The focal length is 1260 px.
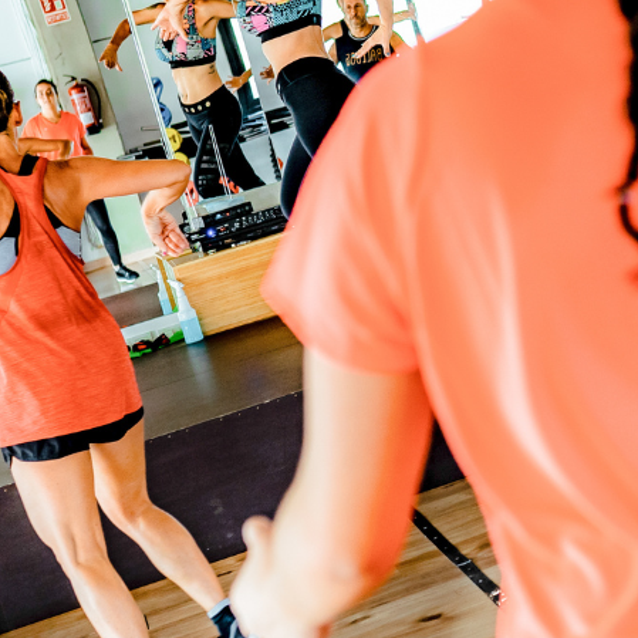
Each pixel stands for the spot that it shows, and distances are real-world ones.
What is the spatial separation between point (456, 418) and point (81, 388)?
202 centimetres

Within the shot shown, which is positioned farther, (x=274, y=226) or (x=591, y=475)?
(x=274, y=226)

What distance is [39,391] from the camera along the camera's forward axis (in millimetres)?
2612

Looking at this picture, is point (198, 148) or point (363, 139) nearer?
point (363, 139)

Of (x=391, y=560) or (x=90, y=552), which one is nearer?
(x=391, y=560)

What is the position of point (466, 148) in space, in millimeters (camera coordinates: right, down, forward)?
(74, -87, 638)

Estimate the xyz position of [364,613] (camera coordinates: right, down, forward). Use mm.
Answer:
(111, 747, 3294)

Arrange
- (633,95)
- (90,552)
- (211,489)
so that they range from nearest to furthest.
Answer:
(633,95), (90,552), (211,489)

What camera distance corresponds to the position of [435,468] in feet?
13.5

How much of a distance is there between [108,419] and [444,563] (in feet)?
3.99

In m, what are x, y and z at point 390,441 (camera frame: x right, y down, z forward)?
(0.04, 0.07, 0.70)

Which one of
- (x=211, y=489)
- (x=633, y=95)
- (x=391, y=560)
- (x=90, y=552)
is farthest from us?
(x=211, y=489)

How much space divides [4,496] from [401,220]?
10.8 ft

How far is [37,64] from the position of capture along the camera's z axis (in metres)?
5.20

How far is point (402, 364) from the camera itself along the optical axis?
680 millimetres

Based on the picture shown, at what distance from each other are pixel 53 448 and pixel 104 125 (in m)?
2.84

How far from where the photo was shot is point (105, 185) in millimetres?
2657

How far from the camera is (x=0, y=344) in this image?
265 cm

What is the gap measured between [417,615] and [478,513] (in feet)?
2.00

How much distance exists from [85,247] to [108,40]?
97cm

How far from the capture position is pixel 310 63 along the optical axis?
14.8 ft

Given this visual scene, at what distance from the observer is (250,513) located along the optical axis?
12.9 feet

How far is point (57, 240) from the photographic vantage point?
2666 millimetres
